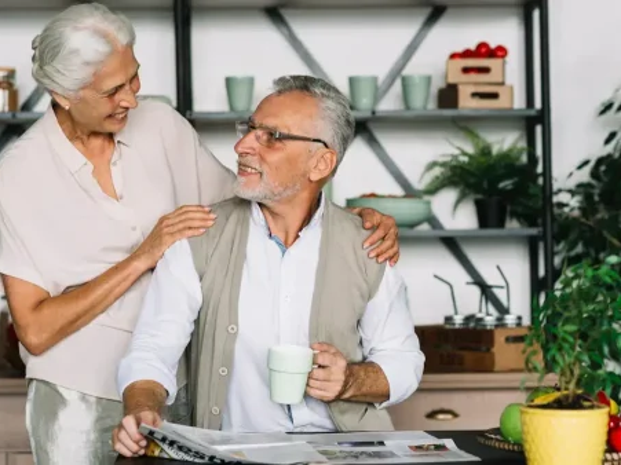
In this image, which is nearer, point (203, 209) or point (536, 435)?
point (536, 435)

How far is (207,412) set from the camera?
8.44 ft

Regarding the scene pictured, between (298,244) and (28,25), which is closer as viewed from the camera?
(298,244)

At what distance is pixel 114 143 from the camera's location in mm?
2805

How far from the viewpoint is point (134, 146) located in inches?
111

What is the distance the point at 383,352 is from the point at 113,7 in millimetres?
2211

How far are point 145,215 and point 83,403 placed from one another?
1.40 ft

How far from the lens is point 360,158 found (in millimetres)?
4549

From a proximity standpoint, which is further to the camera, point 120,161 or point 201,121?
point 201,121

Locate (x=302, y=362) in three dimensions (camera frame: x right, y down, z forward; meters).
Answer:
(-0.01, 0.23, 2.21)

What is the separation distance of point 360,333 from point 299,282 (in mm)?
192

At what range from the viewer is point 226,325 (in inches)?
101

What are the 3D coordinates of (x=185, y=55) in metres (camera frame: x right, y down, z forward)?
(-0.42, -0.60, 4.28)

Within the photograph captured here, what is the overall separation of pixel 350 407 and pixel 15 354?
1911mm

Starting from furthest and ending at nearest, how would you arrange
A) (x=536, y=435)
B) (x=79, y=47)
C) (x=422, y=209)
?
(x=422, y=209) → (x=79, y=47) → (x=536, y=435)

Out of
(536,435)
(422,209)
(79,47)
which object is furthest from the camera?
(422,209)

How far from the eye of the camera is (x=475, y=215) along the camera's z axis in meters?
4.57

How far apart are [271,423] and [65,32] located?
2.96 ft

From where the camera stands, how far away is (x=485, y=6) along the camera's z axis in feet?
14.9

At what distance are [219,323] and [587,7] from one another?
8.43ft

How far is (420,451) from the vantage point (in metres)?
2.17

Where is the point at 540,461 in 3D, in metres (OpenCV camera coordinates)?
(0.36, 0.36, 1.97)

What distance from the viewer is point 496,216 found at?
432 cm
